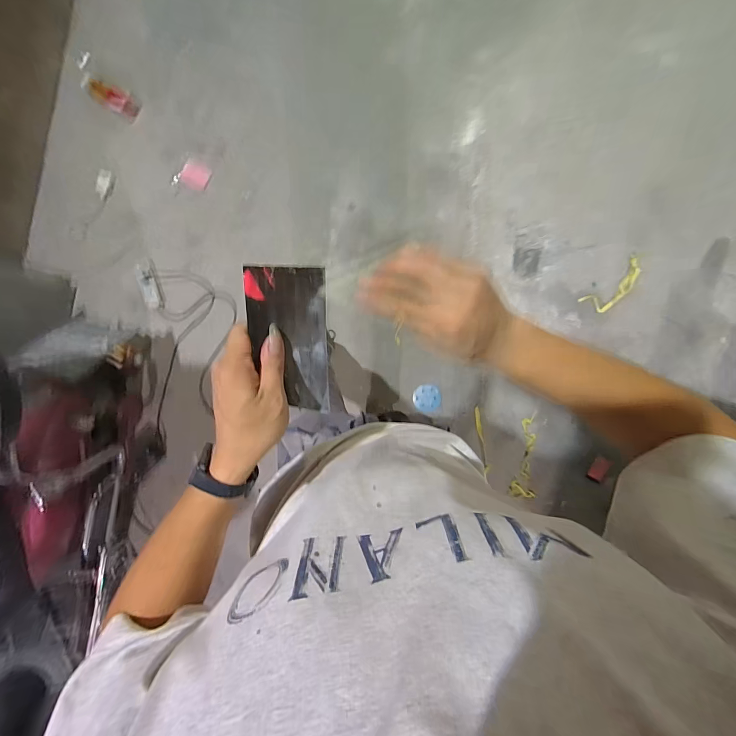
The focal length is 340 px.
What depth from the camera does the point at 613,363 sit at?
306mm

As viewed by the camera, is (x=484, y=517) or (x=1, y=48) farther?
(x=1, y=48)

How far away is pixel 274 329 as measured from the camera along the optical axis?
317 mm

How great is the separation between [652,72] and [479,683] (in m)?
1.978

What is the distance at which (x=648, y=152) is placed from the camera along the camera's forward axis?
1.315m

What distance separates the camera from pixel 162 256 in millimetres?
1341

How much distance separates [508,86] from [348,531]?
176.2cm

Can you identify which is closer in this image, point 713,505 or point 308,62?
point 713,505

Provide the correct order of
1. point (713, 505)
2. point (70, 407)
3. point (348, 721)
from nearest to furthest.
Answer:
point (348, 721) < point (713, 505) < point (70, 407)

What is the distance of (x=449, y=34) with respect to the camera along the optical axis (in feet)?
4.310

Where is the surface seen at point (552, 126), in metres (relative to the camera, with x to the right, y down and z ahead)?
(0.740, -0.969, 1.357)

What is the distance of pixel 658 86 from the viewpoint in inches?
50.29

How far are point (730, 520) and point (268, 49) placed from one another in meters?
1.804

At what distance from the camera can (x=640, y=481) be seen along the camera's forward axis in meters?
0.299

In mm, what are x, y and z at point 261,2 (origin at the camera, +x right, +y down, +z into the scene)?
(-398, -1366, 1279)

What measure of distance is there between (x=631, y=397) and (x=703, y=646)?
188mm

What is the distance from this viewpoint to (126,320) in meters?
1.305

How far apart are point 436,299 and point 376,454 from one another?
208 millimetres

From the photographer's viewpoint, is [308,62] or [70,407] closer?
[70,407]

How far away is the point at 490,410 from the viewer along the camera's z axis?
1.489 m

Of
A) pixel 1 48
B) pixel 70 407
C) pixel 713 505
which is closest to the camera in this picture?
pixel 713 505

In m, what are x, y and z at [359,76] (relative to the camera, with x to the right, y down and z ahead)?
(-0.033, -1.116, 1.305)

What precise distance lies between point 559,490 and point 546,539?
4.709 ft
